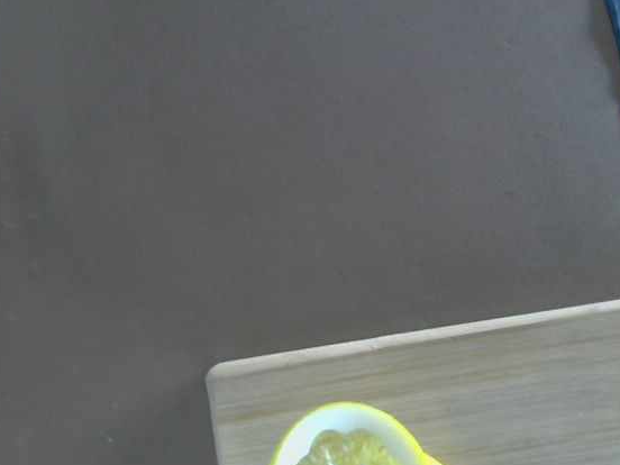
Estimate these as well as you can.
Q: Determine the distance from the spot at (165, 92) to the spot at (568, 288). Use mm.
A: 185
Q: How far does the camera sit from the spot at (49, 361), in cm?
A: 21.8
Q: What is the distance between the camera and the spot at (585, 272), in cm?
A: 20.8
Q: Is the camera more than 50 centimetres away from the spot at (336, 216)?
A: no
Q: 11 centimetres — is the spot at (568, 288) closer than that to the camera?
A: no
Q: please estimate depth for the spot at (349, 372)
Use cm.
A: 19.5
